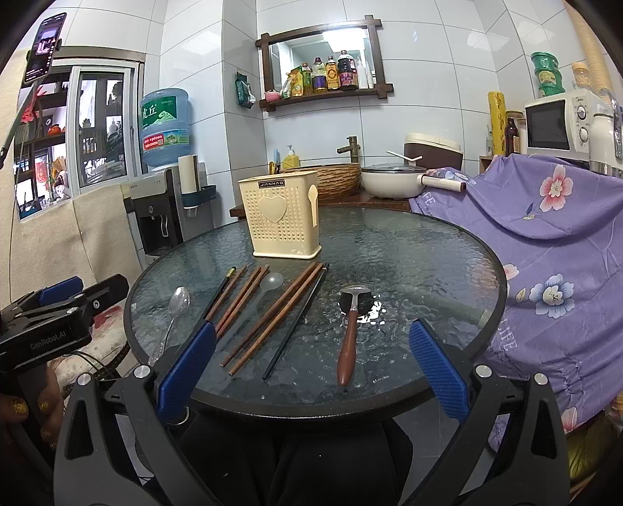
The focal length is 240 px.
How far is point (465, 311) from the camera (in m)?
0.25
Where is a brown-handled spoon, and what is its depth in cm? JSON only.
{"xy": [347, 354], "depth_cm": 20.2}
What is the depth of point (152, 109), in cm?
78.4
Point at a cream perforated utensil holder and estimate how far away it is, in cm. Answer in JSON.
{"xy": [280, 202], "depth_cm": 41.8}
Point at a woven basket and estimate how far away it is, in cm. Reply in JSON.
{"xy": [338, 180], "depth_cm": 96.5}
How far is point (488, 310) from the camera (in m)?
0.24
